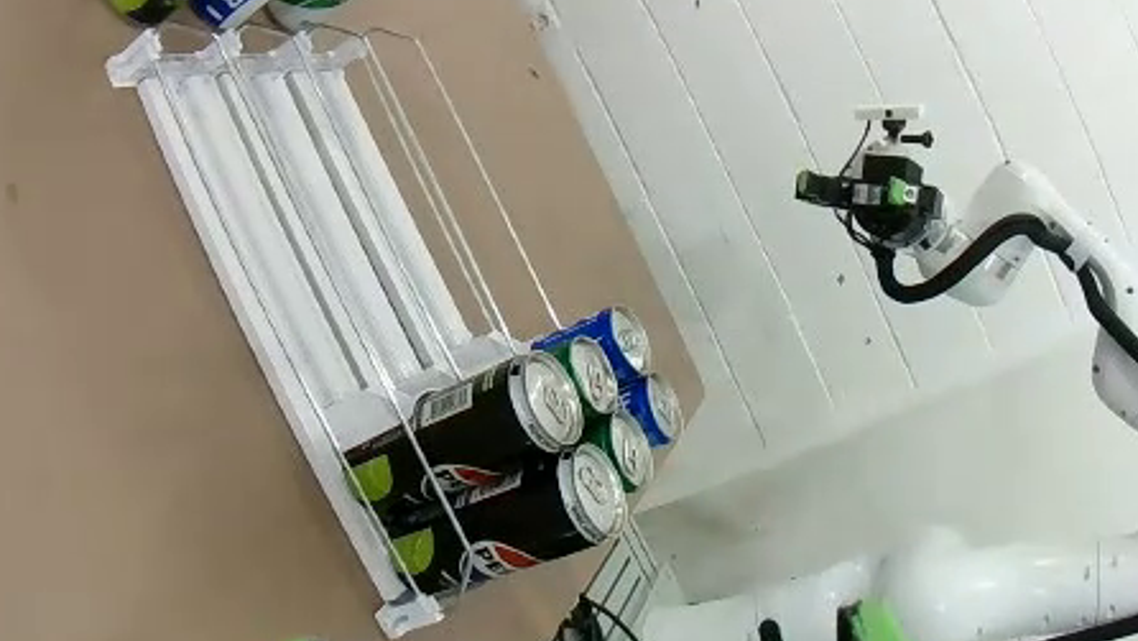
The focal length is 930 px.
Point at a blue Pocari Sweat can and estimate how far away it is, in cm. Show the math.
Pixel: (649, 399)
Opposite edges: (640, 382), (670, 441)
Size in the image = √((670 − 640)² + (441 − 382)²) = 66 px
Real size ≈ 4.7 cm
Distance = focal length × real size / size in the image = 930 × 4.7 / 66 = 66.2 cm
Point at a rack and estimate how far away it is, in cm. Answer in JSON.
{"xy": [315, 243], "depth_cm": 58.4}
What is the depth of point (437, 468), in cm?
49.2
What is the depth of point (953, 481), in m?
2.035
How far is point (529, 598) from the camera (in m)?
0.662
